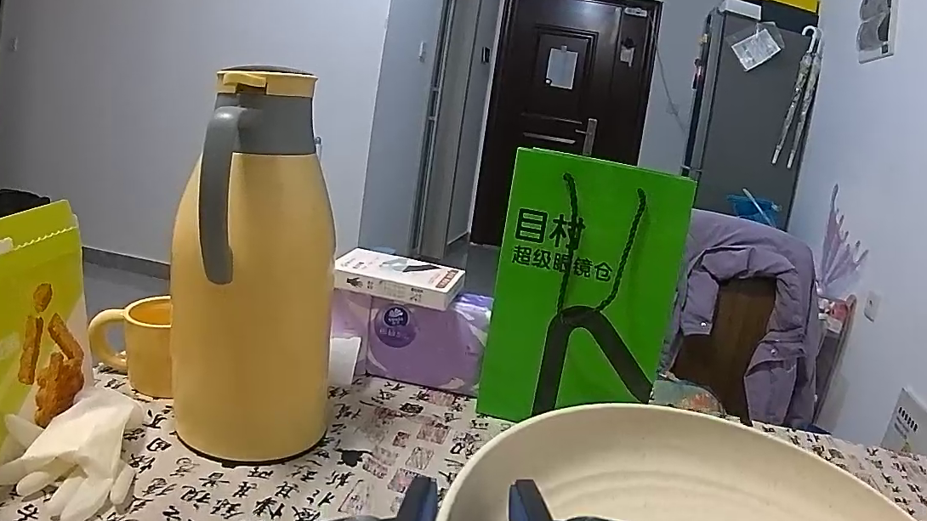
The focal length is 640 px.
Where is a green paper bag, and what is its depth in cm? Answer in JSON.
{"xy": [589, 260], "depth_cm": 58.2}
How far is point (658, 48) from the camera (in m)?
4.29
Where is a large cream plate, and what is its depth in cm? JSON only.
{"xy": [679, 475], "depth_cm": 20.3}
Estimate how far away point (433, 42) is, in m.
3.25
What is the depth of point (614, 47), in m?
4.37
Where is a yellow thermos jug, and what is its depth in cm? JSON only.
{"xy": [254, 214], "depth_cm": 43.6}
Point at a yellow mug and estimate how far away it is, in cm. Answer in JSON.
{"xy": [145, 356], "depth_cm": 55.8}
